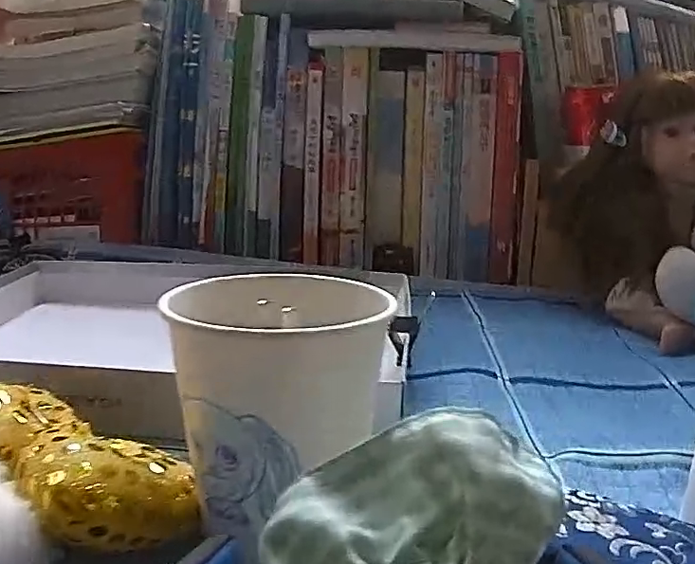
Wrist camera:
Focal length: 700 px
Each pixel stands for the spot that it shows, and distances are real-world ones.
Straight-line distance, the spot at pixel (259, 66) to the spot at pixel (676, 245): 42 centimeters.
distance from the spot at pixel (382, 56) to the spot at pixel (222, 81) is roughly 16 centimeters
The spot at pixel (685, 390) and the spot at pixel (541, 525) are 30 centimeters apart.
In this photo, of the spot at pixel (685, 390) and the spot at pixel (542, 518), the more distant one is the spot at pixel (685, 390).
